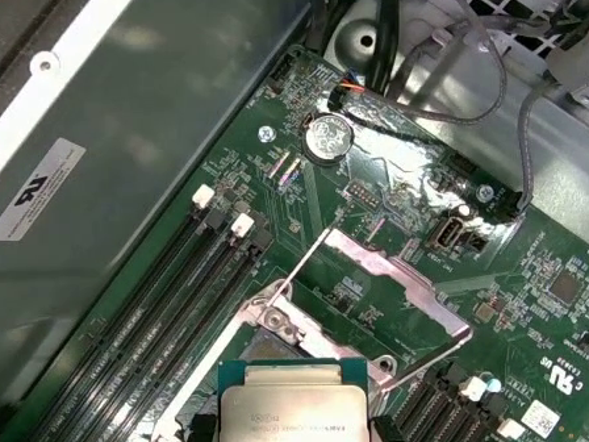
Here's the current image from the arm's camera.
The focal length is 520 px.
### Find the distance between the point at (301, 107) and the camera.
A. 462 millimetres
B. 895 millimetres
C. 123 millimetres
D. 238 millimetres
D.

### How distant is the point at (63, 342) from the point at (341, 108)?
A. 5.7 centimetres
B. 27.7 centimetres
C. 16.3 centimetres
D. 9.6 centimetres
C.

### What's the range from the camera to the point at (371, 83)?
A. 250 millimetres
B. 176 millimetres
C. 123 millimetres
A.

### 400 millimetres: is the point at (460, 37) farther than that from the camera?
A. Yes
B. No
B.

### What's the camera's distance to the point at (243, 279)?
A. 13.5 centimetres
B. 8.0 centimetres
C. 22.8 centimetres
C.

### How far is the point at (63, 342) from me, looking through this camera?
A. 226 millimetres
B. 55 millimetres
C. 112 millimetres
A.

